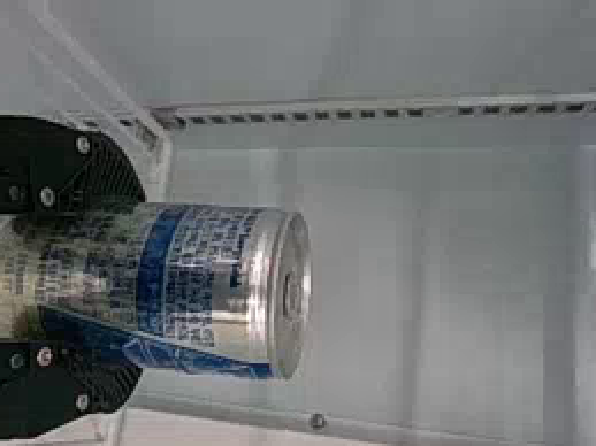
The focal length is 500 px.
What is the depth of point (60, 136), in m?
0.15
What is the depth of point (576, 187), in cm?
29.5
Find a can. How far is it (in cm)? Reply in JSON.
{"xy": [166, 283], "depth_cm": 15.4}
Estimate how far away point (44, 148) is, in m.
0.15
